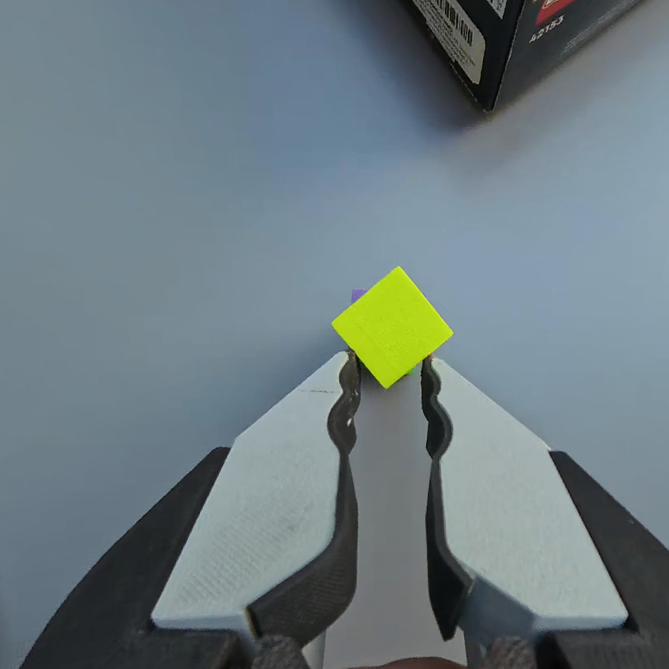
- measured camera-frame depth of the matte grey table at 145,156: 24 cm
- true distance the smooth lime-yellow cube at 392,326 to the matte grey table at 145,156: 17 cm
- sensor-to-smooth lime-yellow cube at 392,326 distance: 13 cm
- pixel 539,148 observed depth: 20 cm
